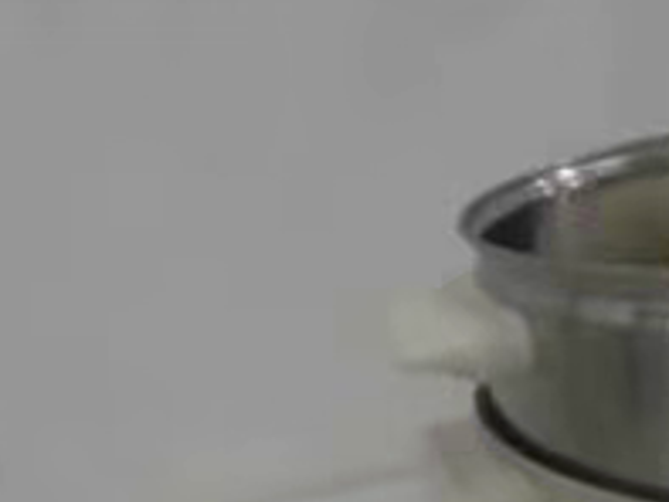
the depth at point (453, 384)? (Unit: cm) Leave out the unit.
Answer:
73.8
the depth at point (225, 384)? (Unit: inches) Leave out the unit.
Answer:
28.3
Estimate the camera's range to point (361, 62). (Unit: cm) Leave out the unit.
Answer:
69.0
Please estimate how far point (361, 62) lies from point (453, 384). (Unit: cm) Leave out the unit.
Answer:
21.5
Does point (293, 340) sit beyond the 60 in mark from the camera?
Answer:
No.
